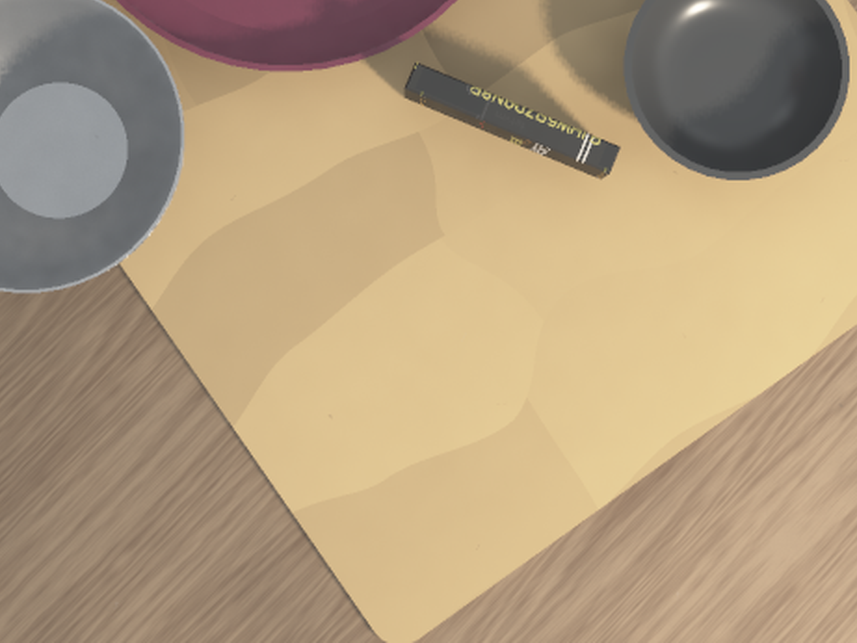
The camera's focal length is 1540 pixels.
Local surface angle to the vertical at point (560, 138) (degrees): 89
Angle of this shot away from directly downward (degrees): 1
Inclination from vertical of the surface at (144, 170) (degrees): 42
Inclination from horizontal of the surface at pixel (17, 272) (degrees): 64
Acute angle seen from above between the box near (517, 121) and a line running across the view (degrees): 23
